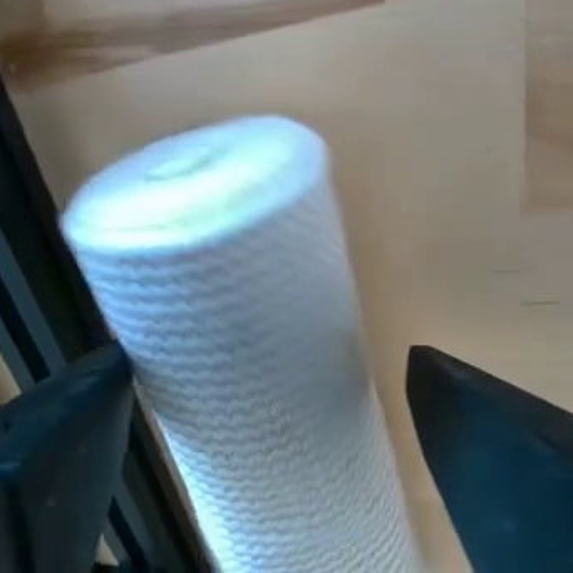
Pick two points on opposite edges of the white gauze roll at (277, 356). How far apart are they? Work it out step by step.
True size ~ 4.1 cm
Edge pixels: (138, 387), (361, 338)
Size in pixels = sqrt((361 - 138)**2 + (387 - 338)**2) = 228 px
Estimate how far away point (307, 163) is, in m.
0.09
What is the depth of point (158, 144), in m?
0.10
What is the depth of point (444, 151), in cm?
10.1
